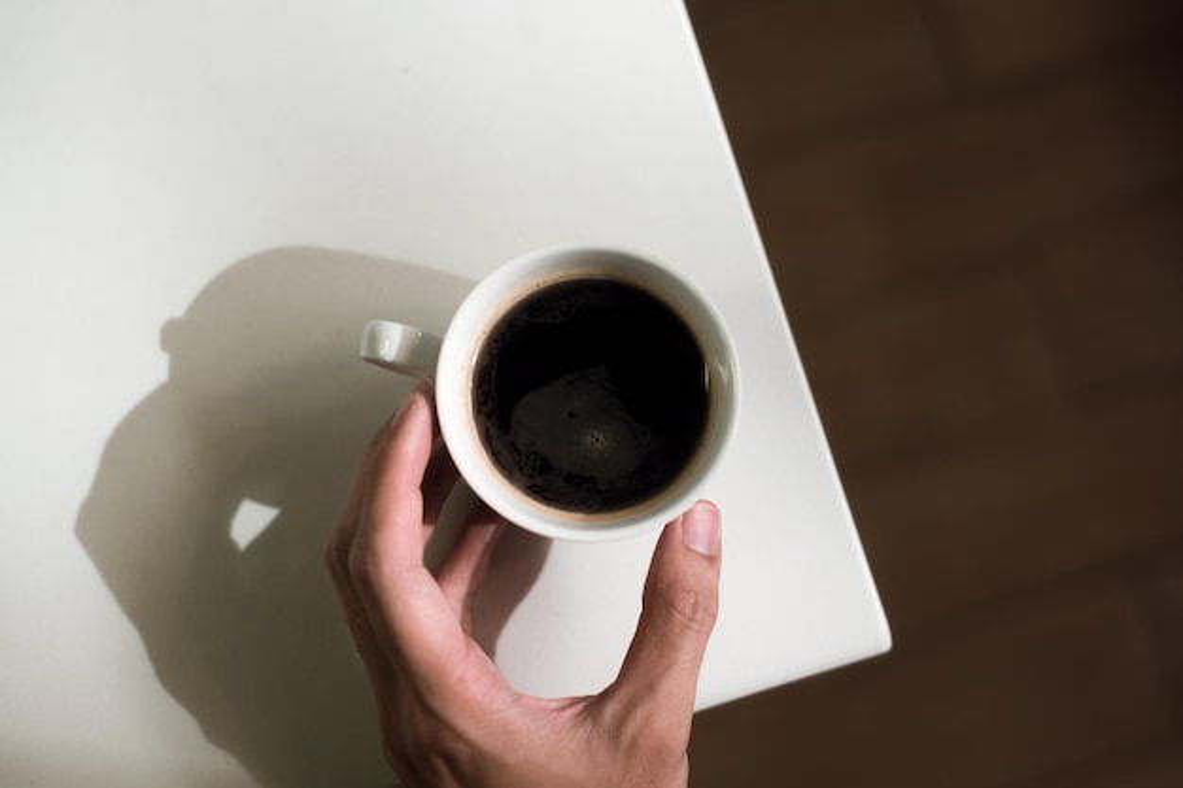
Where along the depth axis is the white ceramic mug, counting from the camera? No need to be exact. approximately 34 centimeters
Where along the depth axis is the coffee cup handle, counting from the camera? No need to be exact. approximately 31 centimeters
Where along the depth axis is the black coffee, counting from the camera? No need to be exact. approximately 36 centimeters
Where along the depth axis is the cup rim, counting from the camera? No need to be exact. approximately 34 centimeters
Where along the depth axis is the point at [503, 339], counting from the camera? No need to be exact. approximately 35 centimeters
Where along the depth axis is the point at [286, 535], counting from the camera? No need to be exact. approximately 35 centimeters
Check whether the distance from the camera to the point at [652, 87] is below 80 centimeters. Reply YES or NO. YES
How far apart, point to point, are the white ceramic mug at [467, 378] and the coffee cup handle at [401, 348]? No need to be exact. approximately 4 centimeters
